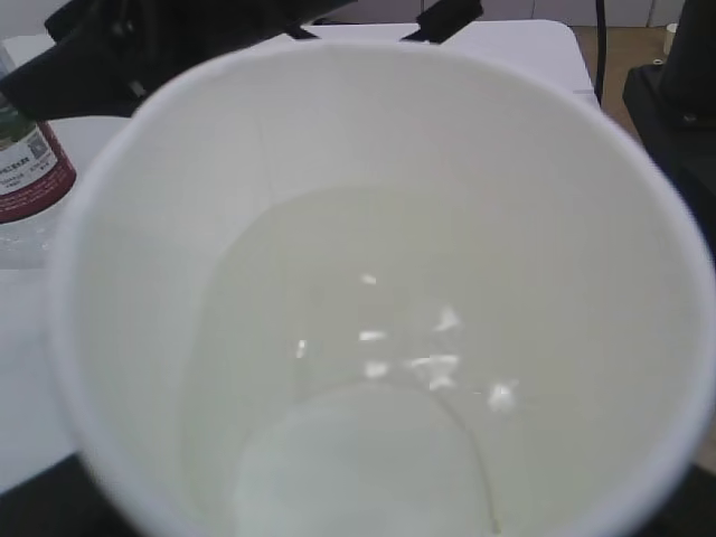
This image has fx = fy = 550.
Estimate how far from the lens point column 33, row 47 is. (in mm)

~556 mm.

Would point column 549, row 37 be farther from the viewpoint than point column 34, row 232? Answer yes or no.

Yes.

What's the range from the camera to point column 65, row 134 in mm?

~432 mm.

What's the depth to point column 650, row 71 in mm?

~376 mm.

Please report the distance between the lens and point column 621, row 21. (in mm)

~1678 mm.

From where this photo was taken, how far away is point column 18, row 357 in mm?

~283 mm.

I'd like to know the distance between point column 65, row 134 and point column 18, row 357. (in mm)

~214 mm.

